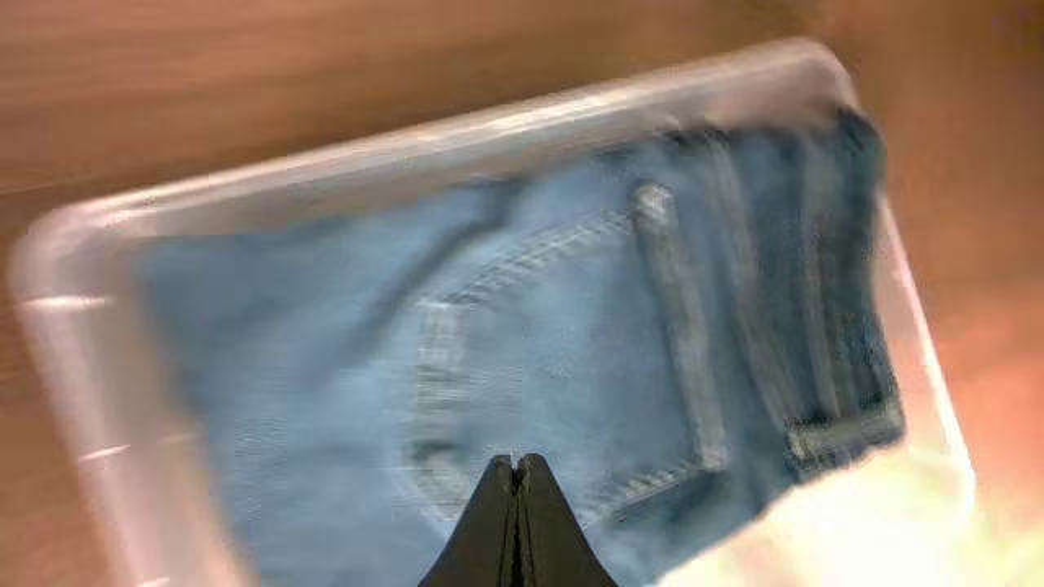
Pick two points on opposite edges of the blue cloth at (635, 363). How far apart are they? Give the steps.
Physical span ~ 33.5 cm
Edges: (209, 451), (874, 315)
Span in the image = sqrt((874 - 209)**2 + (451 - 315)**2) = 679 px
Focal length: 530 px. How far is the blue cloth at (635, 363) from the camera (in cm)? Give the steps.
Distance from the camera = focal length * physical span / span in the image = 530 * 33.5 / 679 = 26.1 cm
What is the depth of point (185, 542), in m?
0.239
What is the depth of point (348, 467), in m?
0.230
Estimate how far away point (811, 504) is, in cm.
42.8
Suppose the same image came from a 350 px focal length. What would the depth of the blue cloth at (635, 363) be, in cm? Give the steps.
Distance from the camera = focal length * physical span / span in the image = 350 * 33.5 / 679 = 17.3 cm
